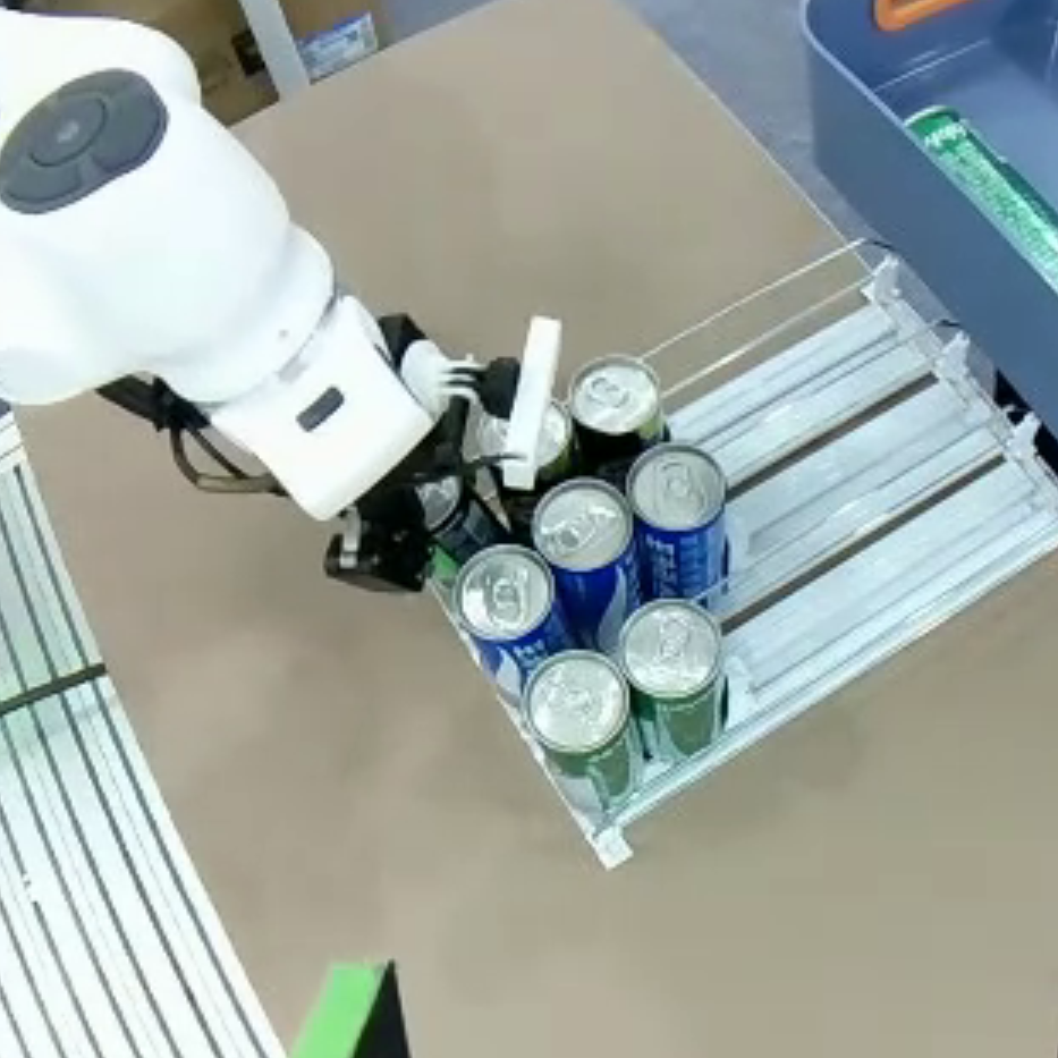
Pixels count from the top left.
the green can at pixel (573,695) - width - 4.4 cm.
